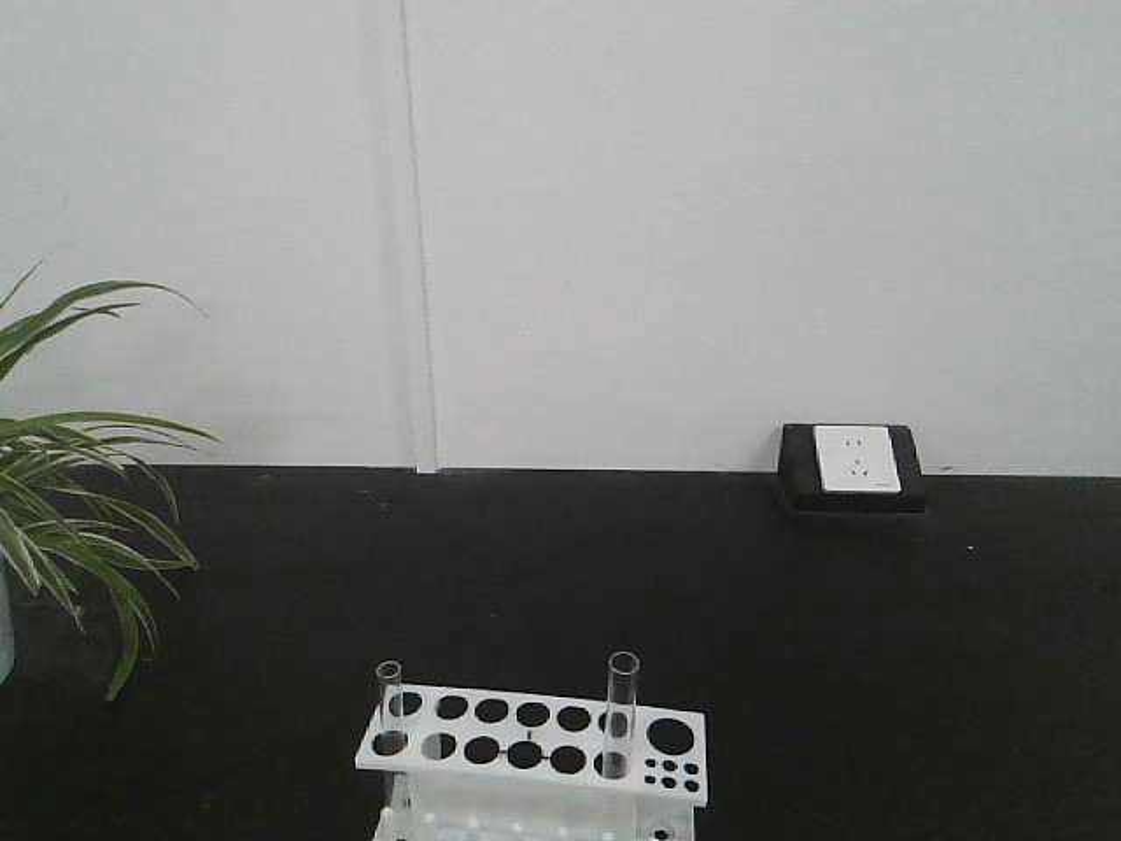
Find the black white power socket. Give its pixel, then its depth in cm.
(825, 468), 98.7 cm
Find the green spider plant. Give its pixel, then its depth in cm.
(70, 480), 80.3 cm
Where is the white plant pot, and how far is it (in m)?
(7, 594), 0.705 m
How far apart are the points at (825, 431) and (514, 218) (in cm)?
43.8
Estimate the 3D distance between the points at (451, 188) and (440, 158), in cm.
3.3
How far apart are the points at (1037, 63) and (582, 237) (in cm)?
48.5
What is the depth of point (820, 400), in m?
1.025
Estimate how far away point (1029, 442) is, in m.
1.038
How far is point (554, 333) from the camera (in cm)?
100.5
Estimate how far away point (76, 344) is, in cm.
102.5
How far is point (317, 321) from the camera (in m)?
1.001
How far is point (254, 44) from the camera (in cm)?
88.3
